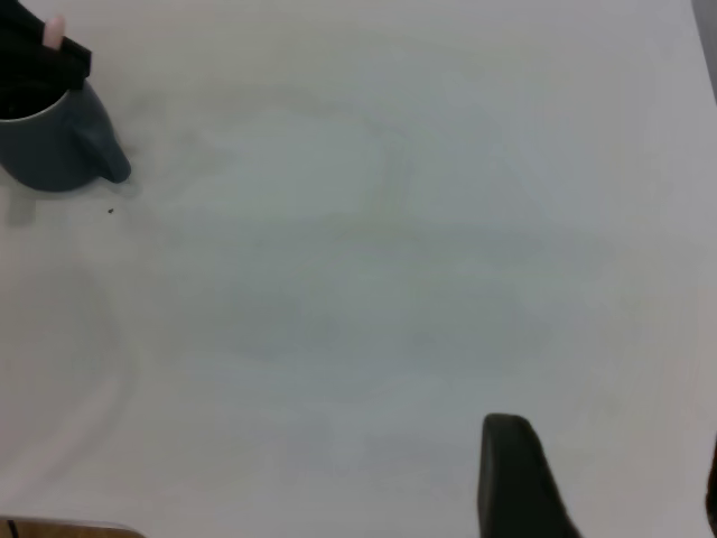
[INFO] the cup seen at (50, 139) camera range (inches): 20.4
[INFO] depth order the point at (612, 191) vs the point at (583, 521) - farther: point at (612, 191)
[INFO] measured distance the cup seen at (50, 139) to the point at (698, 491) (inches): 20.5
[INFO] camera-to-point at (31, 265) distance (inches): 21.0
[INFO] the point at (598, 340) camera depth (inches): 19.9
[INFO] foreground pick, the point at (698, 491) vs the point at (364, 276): point at (698, 491)
